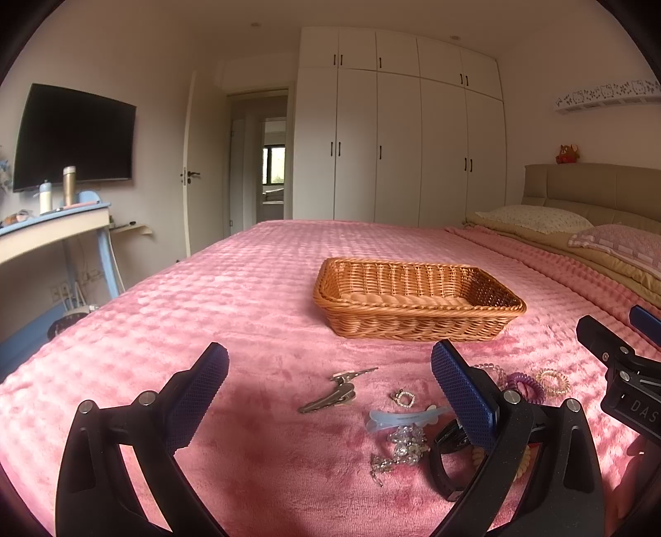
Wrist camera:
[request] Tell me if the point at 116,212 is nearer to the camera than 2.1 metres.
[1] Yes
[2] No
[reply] 1
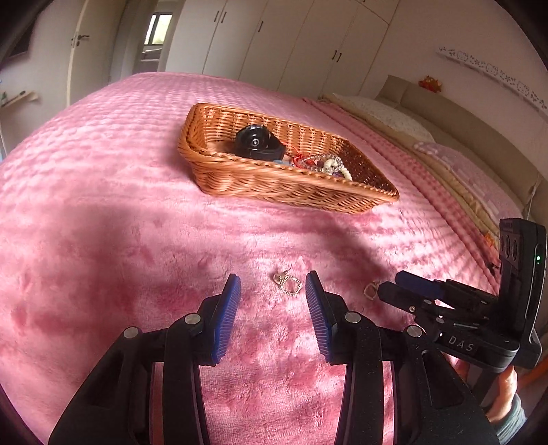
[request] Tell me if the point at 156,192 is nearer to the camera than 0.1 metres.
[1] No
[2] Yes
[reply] 1
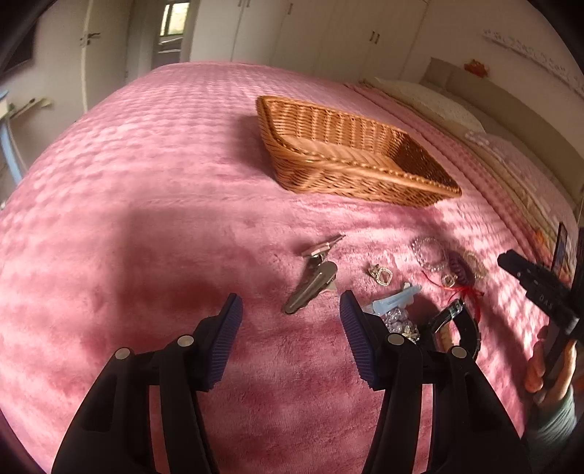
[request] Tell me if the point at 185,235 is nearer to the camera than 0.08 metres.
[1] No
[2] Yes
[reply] 1
